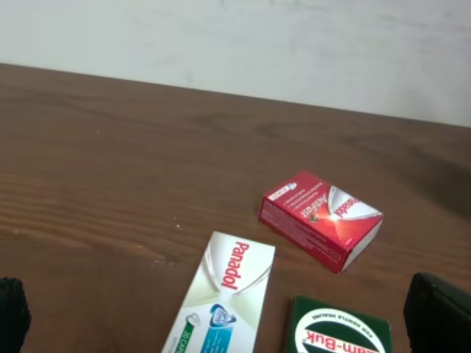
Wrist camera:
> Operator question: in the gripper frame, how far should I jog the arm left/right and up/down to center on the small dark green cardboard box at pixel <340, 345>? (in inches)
The sideways and vertical offset from the gripper's axis to the small dark green cardboard box at pixel <340, 345> is 3.3 inches to the right and 5.5 inches down.
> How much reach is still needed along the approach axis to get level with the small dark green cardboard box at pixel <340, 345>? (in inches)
In the gripper's forward direction, the gap from the tips to the small dark green cardboard box at pixel <340, 345> measures 3.9 inches.
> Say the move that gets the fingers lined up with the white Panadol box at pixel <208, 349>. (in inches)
The horizontal and vertical correction to target the white Panadol box at pixel <208, 349> is 0.1 inches to the right and 5.2 inches down.
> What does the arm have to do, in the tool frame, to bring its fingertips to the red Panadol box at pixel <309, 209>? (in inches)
The hand-frame displacement from the fingertips to the red Panadol box at pixel <309, 209> is 3.5 inches to the right, 4.8 inches down and 8.7 inches forward.
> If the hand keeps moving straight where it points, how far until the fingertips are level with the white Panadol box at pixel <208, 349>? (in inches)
Moving straight along its axis, the tool tip reaches the level of the white Panadol box at pixel <208, 349> after 3.4 inches.
